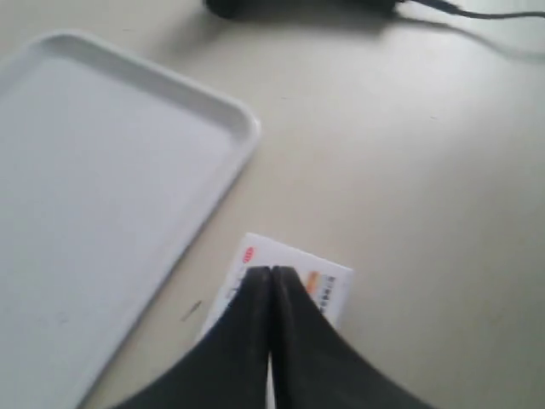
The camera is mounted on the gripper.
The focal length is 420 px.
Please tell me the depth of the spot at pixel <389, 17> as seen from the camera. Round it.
35 centimeters
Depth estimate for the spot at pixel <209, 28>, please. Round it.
34 centimeters
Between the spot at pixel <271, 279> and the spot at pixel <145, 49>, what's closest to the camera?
The spot at pixel <271, 279>
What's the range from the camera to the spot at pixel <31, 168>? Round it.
26 centimeters
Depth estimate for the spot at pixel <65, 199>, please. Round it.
25 centimeters
